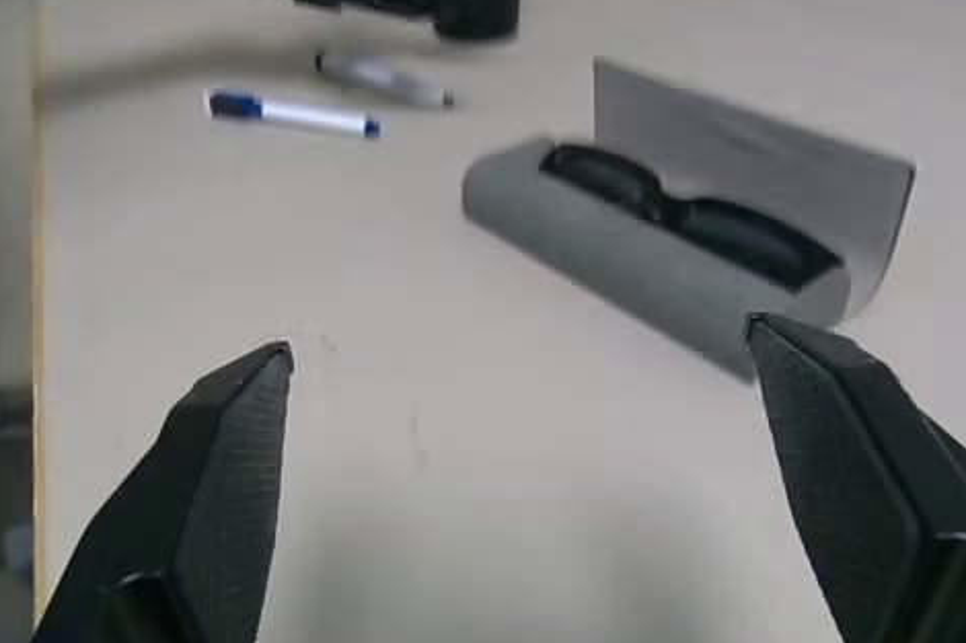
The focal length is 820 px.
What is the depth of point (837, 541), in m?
0.10
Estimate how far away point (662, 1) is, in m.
0.59
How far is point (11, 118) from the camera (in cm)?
100.5
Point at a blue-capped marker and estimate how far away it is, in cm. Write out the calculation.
Pixel: (229, 103)
Opposite edges: (207, 102), (378, 125)
Apparent size = √((378 - 207)² + (125 - 102)²) = 173 px
Real size ≈ 8.9 cm
Depth = focal length · real size / apparent size = 820 · 8.9 / 173 = 42.2 cm
